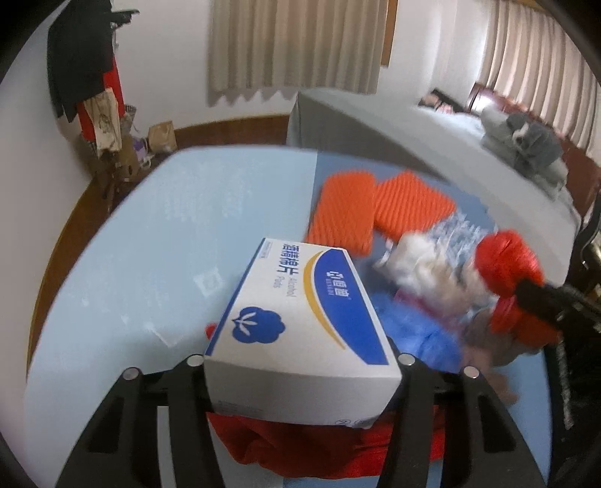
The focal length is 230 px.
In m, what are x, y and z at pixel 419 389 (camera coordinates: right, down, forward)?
(0.038, 0.045, 0.055)

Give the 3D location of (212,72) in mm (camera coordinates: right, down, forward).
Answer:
(-665, -1331, 1309)

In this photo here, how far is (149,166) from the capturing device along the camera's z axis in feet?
4.619

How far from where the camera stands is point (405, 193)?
278 millimetres

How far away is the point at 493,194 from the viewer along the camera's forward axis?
49.8cm

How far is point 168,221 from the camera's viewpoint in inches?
9.11

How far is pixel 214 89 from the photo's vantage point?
1.423 m

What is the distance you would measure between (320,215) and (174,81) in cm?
192.4

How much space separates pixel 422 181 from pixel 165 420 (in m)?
0.406

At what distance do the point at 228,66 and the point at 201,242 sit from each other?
184.1 cm

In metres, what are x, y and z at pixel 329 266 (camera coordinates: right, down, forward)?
(0.015, 0.012, 0.118)

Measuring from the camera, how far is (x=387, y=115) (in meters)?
0.942

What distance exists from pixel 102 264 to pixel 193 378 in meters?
0.217

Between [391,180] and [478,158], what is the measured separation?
90.3 cm

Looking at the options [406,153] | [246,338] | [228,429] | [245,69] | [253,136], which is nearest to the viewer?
[246,338]

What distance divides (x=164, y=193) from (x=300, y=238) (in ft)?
0.667

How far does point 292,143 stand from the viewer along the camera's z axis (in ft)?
4.905

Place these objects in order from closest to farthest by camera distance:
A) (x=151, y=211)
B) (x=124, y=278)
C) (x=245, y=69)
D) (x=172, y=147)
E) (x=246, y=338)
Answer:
(x=246, y=338) < (x=124, y=278) < (x=151, y=211) < (x=245, y=69) < (x=172, y=147)

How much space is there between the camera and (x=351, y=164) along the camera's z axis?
0.352 metres

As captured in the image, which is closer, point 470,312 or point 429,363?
point 429,363

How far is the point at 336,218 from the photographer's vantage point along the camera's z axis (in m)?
0.218

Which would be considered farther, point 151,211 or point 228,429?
point 151,211

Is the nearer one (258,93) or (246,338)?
(246,338)
